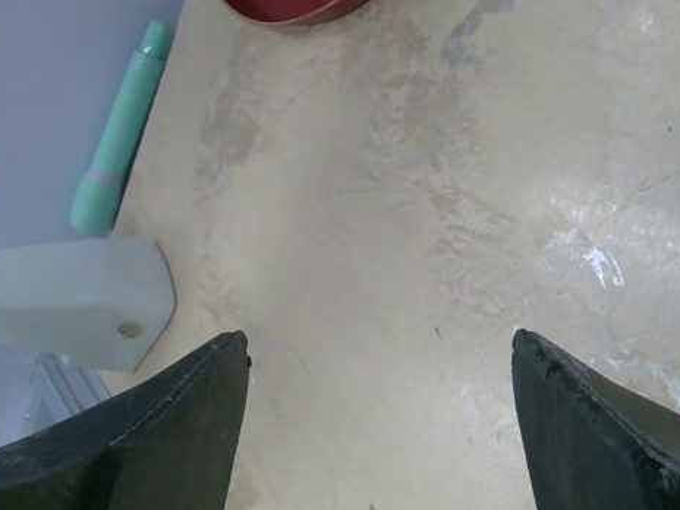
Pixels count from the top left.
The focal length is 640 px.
Of the two, the spot at (444, 183) and the spot at (562, 356), which one is farther back? Answer: The spot at (444, 183)
How far away does the spot at (343, 485) sit from the point where this was shot? No need to be exact. Answer: 41 centimetres
How much further away from here is the spot at (139, 91) than the spot at (219, 457)? No need to be exact. Answer: 54 centimetres
In this photo, does the spot at (613, 248) lie less than 80 centimetres from the point the shot was taken from? (yes/no) Answer: Yes
Compute the depth of the spot at (370, 113) in camera coordinates. No need to be exact. Answer: 43 centimetres
How far from the spot at (562, 356) is the spot at (613, 248)? No need to be exact. Answer: 20 centimetres
Could you tell me how far apart the spot at (370, 113) and the spot at (139, 91) really are? No need to be exact. Answer: 33 centimetres
